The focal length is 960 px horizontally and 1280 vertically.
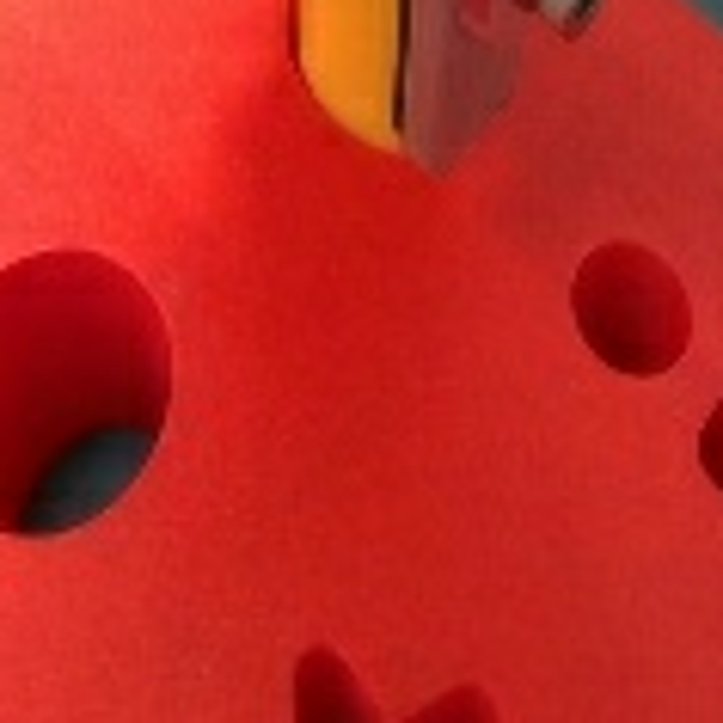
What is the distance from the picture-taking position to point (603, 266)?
15.4 cm

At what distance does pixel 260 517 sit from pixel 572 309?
0.179ft

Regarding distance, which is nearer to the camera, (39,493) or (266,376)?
(266,376)

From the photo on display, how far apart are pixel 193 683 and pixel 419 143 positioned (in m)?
0.062

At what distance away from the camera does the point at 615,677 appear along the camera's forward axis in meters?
0.129

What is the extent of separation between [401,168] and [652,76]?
47 mm

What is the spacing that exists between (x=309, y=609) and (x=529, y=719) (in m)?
0.030

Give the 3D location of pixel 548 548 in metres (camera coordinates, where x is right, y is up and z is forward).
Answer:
(0.025, -0.018, 0.134)

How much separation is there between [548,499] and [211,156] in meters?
0.066

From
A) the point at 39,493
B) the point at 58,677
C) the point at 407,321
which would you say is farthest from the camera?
the point at 39,493

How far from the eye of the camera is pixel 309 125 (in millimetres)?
156

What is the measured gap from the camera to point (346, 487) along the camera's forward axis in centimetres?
13.5

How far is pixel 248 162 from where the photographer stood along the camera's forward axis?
0.502 feet

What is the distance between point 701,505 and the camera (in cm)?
13.7

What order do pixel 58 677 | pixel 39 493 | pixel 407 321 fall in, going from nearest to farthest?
pixel 58 677
pixel 407 321
pixel 39 493

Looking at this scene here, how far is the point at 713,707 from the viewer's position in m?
0.128

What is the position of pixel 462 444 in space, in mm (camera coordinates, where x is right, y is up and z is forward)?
(14, -8, 139)

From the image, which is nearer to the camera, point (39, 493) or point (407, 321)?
point (407, 321)

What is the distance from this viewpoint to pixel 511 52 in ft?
0.426

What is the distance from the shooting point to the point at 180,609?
12.7cm

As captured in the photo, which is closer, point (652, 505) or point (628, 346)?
point (652, 505)

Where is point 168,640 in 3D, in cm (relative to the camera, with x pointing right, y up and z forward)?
(-2.5, -2.7, 12.6)

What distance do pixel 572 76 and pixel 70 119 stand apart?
0.281ft
